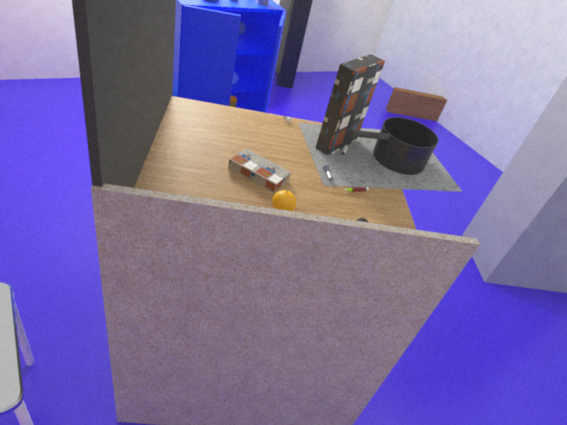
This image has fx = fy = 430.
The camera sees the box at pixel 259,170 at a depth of 129 cm.
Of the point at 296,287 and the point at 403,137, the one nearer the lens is the point at 296,287.
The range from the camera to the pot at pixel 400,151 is 145 cm.
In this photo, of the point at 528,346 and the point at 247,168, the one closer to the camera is the point at 247,168.
